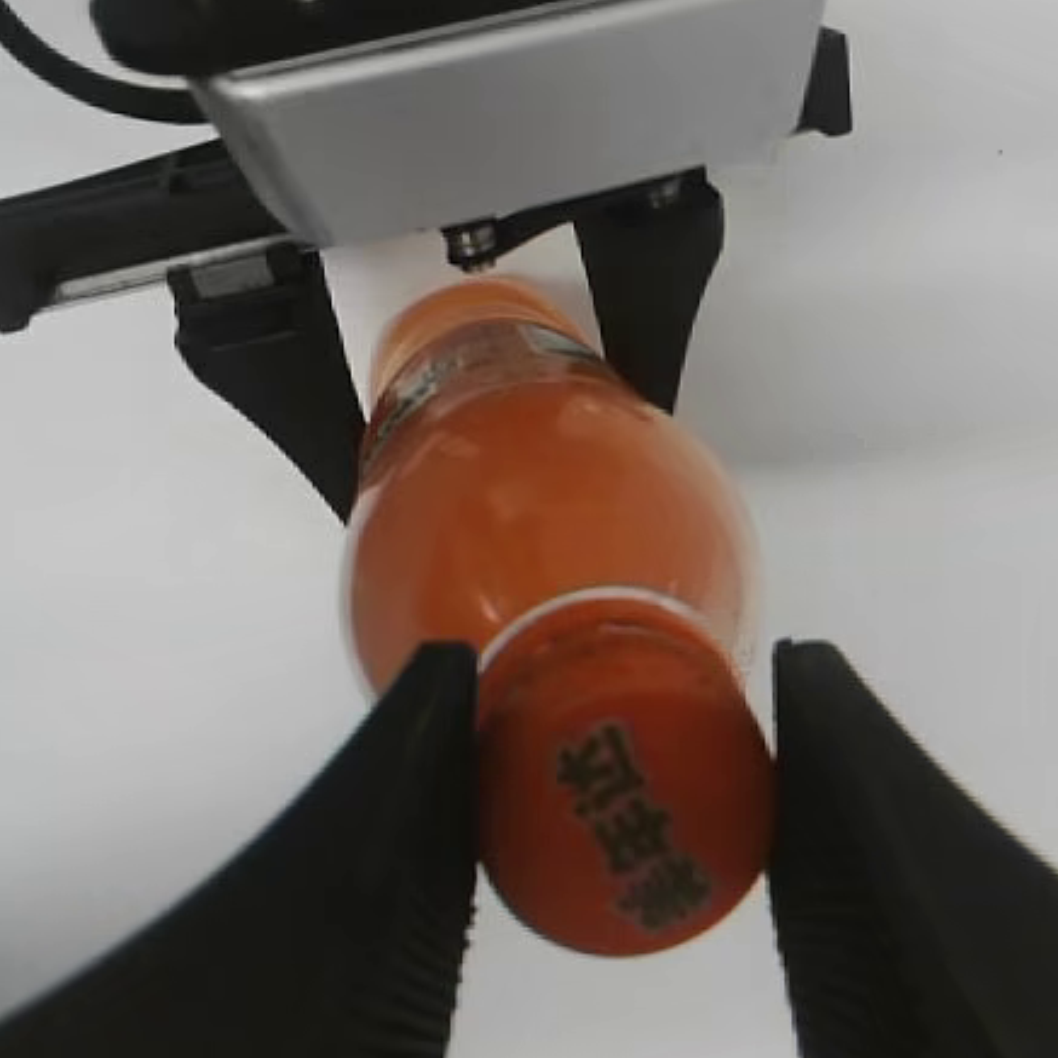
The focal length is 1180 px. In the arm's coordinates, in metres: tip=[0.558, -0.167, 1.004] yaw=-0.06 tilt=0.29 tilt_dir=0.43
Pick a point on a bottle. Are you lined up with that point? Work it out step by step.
Bottle: pixel (538, 490)
Where the gripper would land: (628, 743)
Error right in the image ≈ -0.003 m
Error up in the image ≈ 0.019 m
Image right, in the arm's axes = (cos(yaw), sin(yaw)) = (cos(-0.06), sin(-0.06)) = (0.998, -0.060)
Image up, in the arm's axes = (-sin(yaw), cos(yaw)) = (0.060, 0.998)
Move = error right · image right + error up · image up = -0.003 · (0.998, -0.060) + 0.019 · (0.060, 0.998) = (-0.002, 0.019) m
Target = tip + move = (0.558, -0.167) + (-0.002, 0.019) = (0.556, -0.148) m
Distance to move = √((-0.002)² + 0.019²) = 0.019 m
Lined up (within 0.02 m)? 0.019 < 0.02, so yes
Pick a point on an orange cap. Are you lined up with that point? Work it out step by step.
Orange cap: pixel (623, 792)
Where the gripper would land: (628, 743)
Error right in the image ≈ -0.005 m
Error up in the image ≈ 0.004 m
Image right, in the arm's axes = (cos(yaw), sin(yaw)) = (cos(-0.06), sin(-0.06)) = (0.998, -0.060)
Image up, in the arm's axes = (-sin(yaw), cos(yaw)) = (0.060, 0.998)
Move = error right · image right + error up · image up = -0.005 · (0.998, -0.060) + 0.004 · (0.060, 0.998) = (-0.005, 0.004) m
Target = tip + move = (0.558, -0.167) + (-0.005, 0.004) = (0.553, -0.163) m
Distance to move = √((-0.005)² + 0.004²) = 0.006 m
Lined up (within 0.02 m)? 0.006 < 0.02, so yes
